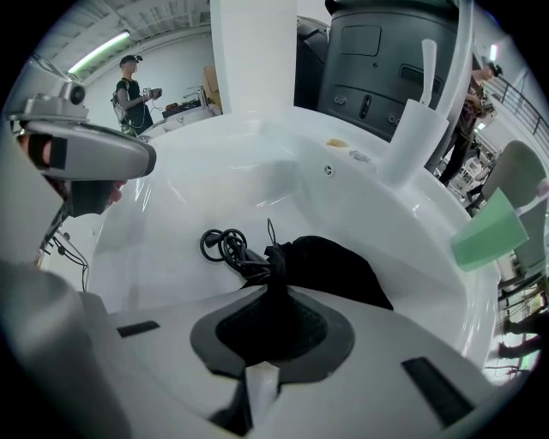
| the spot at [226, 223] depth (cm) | 27.8 |
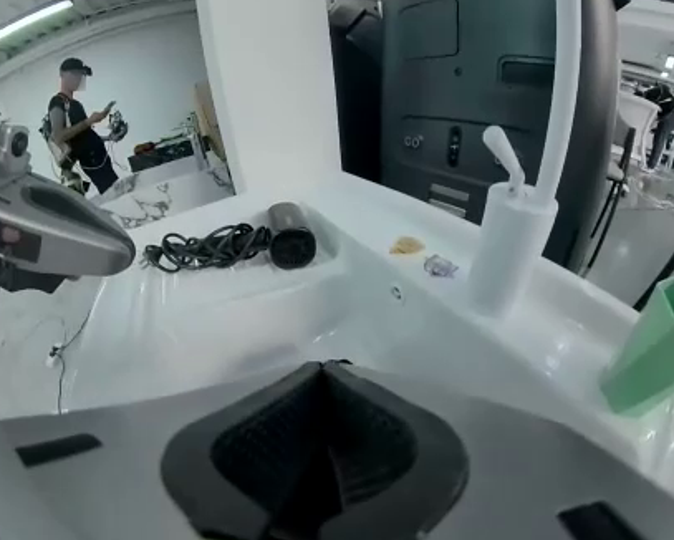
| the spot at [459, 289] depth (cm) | 25.0 |
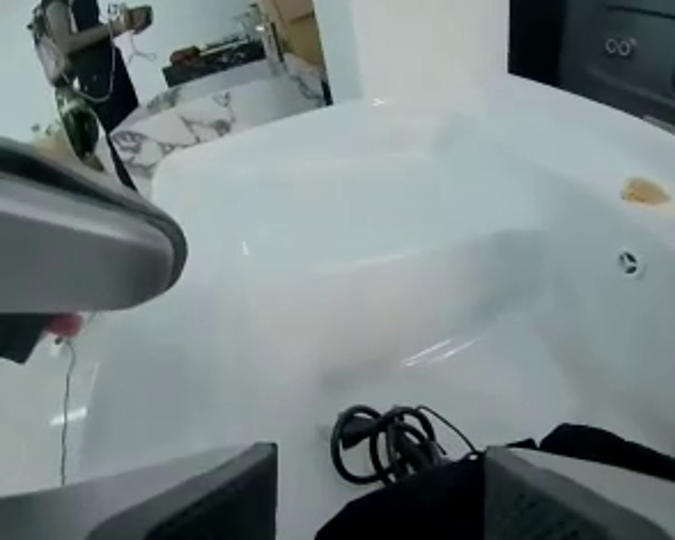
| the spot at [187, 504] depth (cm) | 6.8 |
